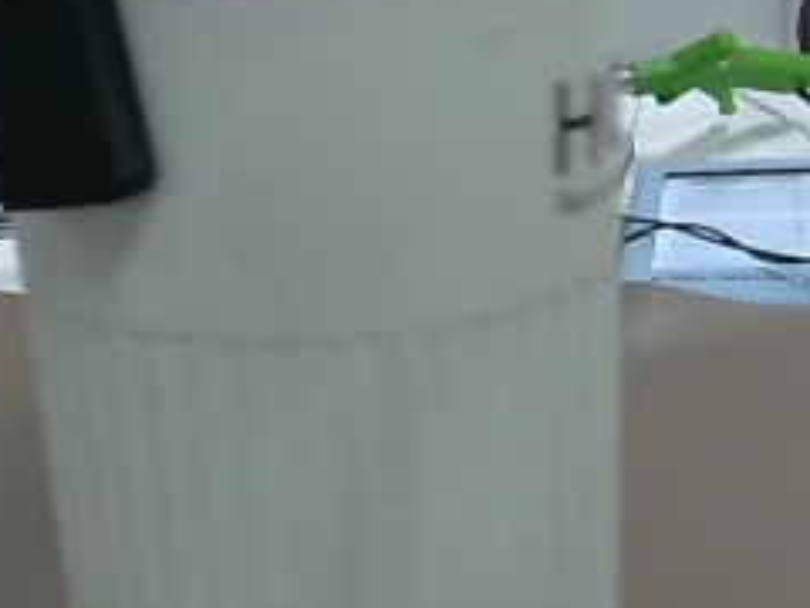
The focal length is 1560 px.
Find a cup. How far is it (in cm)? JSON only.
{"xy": [329, 356], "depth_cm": 20.5}
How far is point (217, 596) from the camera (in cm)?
22.3
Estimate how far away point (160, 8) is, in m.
0.192
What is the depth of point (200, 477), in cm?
21.7
